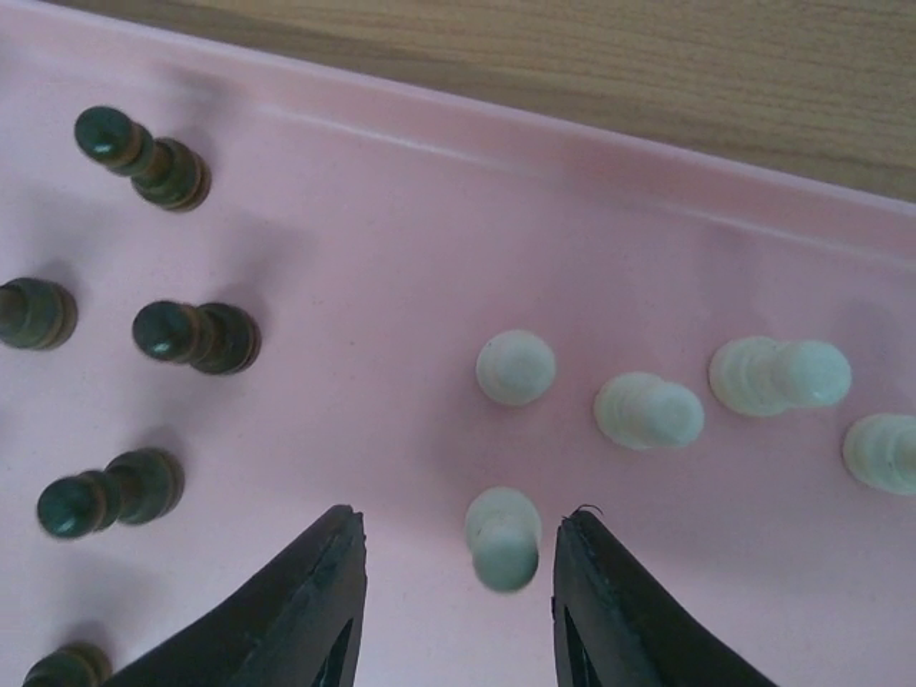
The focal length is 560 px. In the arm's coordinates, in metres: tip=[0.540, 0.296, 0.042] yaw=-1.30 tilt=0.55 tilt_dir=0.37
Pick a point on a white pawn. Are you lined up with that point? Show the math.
White pawn: at (762, 378)
Where the gripper would land: (464, 541)
Offset right in the image ≈ 0.053 m
Offset up in the image ≈ 0.029 m
Image right, in the arm's axes = (cos(yaw), sin(yaw)) = (cos(-1.30), sin(-1.30)) = (0.267, -0.964)
Image up, in the arm's axes = (-sin(yaw), cos(yaw)) = (0.964, 0.267)
Move = offset right × image right + offset up × image up = 0.053 × (0.267, -0.964) + 0.029 × (0.964, 0.267) = (0.042, -0.043) m
New position = tip + move = (0.540, 0.296) + (0.042, -0.043) = (0.582, 0.253) m
Length of the move = √(0.042² + (-0.043)²) = 0.060 m
Lined up (within 0.02 m)? 0.060 ≥ 0.02, so no
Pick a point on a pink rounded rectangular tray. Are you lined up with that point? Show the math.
Pink rounded rectangular tray: at (392, 225)
Where the gripper would land: (464, 541)
Offset right in the image ≈ -0.017 m
Offset up in the image ≈ 0.062 m
Image right, in the arm's axes = (cos(yaw), sin(yaw)) = (cos(-1.30), sin(-1.30)) = (0.267, -0.964)
Image up, in the arm's axes = (-sin(yaw), cos(yaw)) = (0.964, 0.267)
Move = offset right × image right + offset up × image up = -0.017 × (0.267, -0.964) + 0.062 × (0.964, 0.267) = (0.055, 0.033) m
New position = tip + move = (0.540, 0.296) + (0.055, 0.033) = (0.595, 0.329) m
Length of the move = √(0.055² + 0.033²) = 0.064 m
Lined up (within 0.02 m)? 0.064 ≥ 0.02, so no
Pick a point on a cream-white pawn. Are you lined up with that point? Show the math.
Cream-white pawn: at (879, 444)
Where the gripper would land: (464, 541)
Offset right in the image ≈ 0.078 m
Offset up in the image ≈ 0.017 m
Image right, in the arm's axes = (cos(yaw), sin(yaw)) = (cos(-1.30), sin(-1.30)) = (0.267, -0.964)
Image up, in the arm's axes = (-sin(yaw), cos(yaw)) = (0.964, 0.267)
Move = offset right × image right + offset up × image up = 0.078 × (0.267, -0.964) + 0.017 × (0.964, 0.267) = (0.037, -0.071) m
New position = tip + move = (0.540, 0.296) + (0.037, -0.071) = (0.577, 0.225) m
Length of the move = √(0.037² + (-0.071)²) = 0.080 m
Lined up (within 0.02 m)? 0.080 ≥ 0.02, so no
